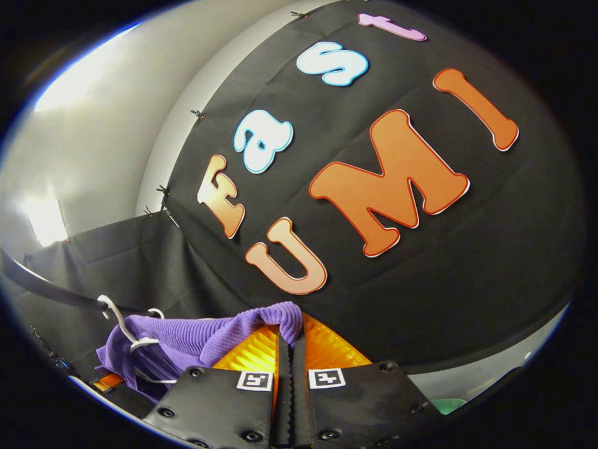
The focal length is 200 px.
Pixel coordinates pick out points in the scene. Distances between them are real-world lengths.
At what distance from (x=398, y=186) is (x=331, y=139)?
248mm

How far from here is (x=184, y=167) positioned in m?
0.923

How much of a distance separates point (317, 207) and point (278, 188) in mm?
157

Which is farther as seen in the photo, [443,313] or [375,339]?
[375,339]

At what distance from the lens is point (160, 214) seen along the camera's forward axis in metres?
1.027

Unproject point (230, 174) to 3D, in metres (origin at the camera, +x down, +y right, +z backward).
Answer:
(-0.233, -0.280, -0.768)

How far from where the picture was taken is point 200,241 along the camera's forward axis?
0.979m

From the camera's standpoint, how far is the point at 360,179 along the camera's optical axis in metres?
0.533

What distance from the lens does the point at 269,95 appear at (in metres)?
0.605

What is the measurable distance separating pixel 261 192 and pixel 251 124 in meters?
0.313

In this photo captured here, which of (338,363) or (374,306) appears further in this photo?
(374,306)

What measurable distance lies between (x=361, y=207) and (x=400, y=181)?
0.141 metres

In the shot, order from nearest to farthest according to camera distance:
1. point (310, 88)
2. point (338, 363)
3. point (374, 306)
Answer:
point (338, 363)
point (310, 88)
point (374, 306)

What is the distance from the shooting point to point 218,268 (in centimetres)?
97.7

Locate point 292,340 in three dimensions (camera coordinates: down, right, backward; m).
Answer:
(0.079, -0.003, -0.101)

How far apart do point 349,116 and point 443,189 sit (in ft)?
1.157

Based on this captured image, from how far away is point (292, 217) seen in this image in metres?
0.672

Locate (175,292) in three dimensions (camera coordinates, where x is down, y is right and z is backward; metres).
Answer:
(0.375, -0.599, -0.796)

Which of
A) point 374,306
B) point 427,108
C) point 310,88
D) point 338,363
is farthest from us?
point 374,306

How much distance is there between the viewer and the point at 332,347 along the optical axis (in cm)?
9.3

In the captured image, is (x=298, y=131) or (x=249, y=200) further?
(x=249, y=200)

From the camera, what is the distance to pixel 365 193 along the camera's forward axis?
0.538 meters

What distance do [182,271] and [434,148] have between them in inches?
47.51
